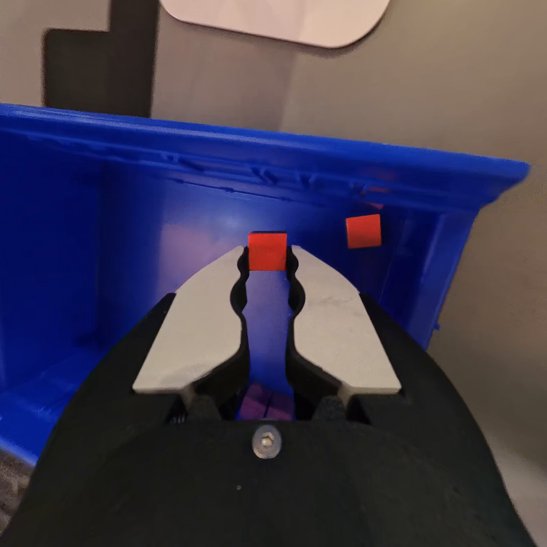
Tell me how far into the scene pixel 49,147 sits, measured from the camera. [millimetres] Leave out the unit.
175

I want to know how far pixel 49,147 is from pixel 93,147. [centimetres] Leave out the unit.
6.7

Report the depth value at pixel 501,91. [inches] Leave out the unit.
5.7

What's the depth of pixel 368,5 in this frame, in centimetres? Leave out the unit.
14.9

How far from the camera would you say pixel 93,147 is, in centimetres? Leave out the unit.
14.3

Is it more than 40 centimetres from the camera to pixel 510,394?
No.

